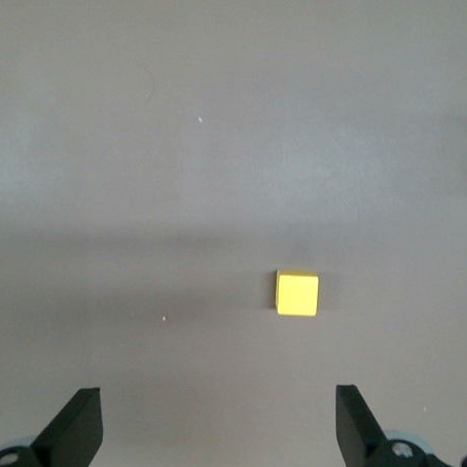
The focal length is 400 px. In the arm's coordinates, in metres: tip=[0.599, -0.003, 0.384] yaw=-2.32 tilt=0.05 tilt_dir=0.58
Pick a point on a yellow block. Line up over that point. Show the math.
Yellow block: at (296, 295)
Where the gripper would land: (248, 263)
Gap right in the image ≈ 0.060 m
Gap up in the image ≈ -0.034 m
Image right, in the arm's axes = (cos(yaw), sin(yaw)) = (cos(-2.32), sin(-2.32)) = (-0.681, -0.732)
Image up, in the arm's axes = (-sin(yaw), cos(yaw)) = (0.732, -0.681)
Move = gap right × image right + gap up × image up = 0.060 × (-0.681, -0.732) + (-0.034) × (0.732, -0.681) = (-0.066, -0.021) m
New position = tip + move = (0.599, -0.003) + (-0.066, -0.021) = (0.533, -0.024) m
Distance to move = √((-0.066)² + (-0.021)²) = 0.069 m
Already lined up (within 0.02 m)? 0.069 ≥ 0.02, so no
